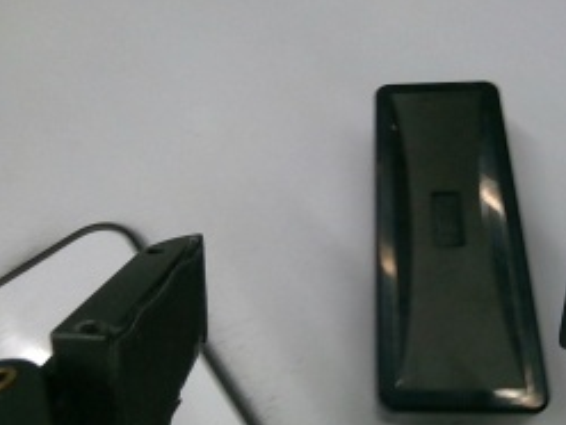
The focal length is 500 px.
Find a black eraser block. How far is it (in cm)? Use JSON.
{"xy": [462, 362], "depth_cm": 14.6}
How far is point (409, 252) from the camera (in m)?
0.164
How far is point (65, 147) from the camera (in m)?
0.239
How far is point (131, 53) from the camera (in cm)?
26.7
